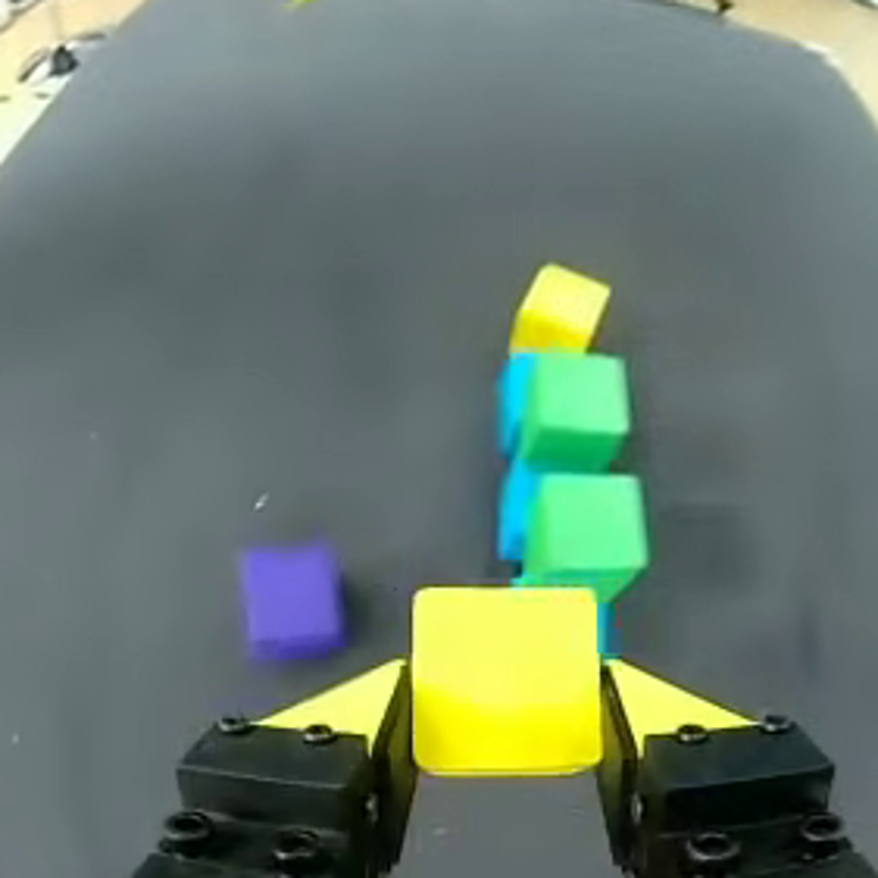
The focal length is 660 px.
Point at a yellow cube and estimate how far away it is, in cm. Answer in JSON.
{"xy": [510, 679], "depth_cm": 9.4}
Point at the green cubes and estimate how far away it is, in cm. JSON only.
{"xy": [582, 526], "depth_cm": 19.0}
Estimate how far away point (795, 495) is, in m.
0.282
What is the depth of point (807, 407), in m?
0.310
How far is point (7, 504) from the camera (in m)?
0.208
